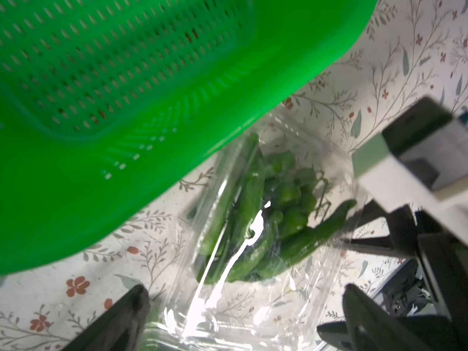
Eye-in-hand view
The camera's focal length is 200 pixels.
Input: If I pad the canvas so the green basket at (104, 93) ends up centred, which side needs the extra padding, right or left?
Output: left
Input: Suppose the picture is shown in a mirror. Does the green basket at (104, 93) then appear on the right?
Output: yes
